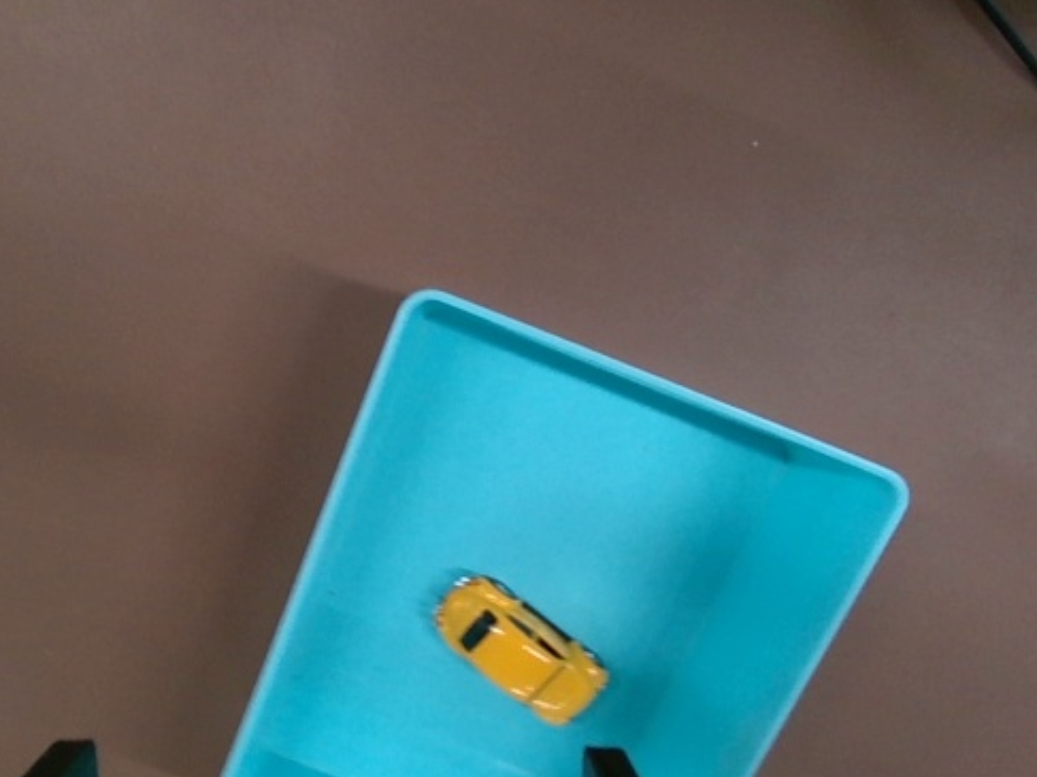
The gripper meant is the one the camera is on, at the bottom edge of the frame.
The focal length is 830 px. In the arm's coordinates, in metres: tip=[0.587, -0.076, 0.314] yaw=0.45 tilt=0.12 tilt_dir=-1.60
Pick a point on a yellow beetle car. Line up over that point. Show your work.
Yellow beetle car: pixel (512, 643)
Where the gripper would land: (407, 447)
Error right in the image: about 0.058 m
Error up in the image: about -0.106 m
Image right, in the arm's axes = (cos(yaw), sin(yaw)) = (cos(0.45), sin(0.45)) = (0.900, 0.435)
Image up, in the arm's axes = (-sin(yaw), cos(yaw)) = (-0.435, 0.900)
Move = error right * image right + error up * image up = 0.058 * (0.900, 0.435) + (-0.106) * (-0.435, 0.900) = (0.098, -0.070) m
Target = tip + move = (0.587, -0.076) + (0.098, -0.070) = (0.685, -0.146) m
Length of the move = sqrt(0.098^2 + (-0.070)^2) = 0.120 m
Lined up before the move (within 0.02 m)? 0.120 >= 0.02, so no
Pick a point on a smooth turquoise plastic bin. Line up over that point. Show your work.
Smooth turquoise plastic bin: pixel (701, 541)
Where the gripper would land: (407, 447)
Error right in the image: about 0.168 m
Error up in the image: about -0.055 m
Image right, in the arm's axes = (cos(yaw), sin(yaw)) = (cos(0.45), sin(0.45)) = (0.900, 0.435)
Image up, in the arm's axes = (-sin(yaw), cos(yaw)) = (-0.435, 0.900)
Move = error right * image right + error up * image up = 0.168 * (0.900, 0.435) + (-0.055) * (-0.435, 0.900) = (0.175, 0.024) m
Target = tip + move = (0.587, -0.076) + (0.175, 0.024) = (0.762, -0.052) m
Length of the move = sqrt(0.175^2 + 0.024^2) = 0.177 m
Lined up before the move (within 0.02 m)? 0.177 >= 0.02, so no
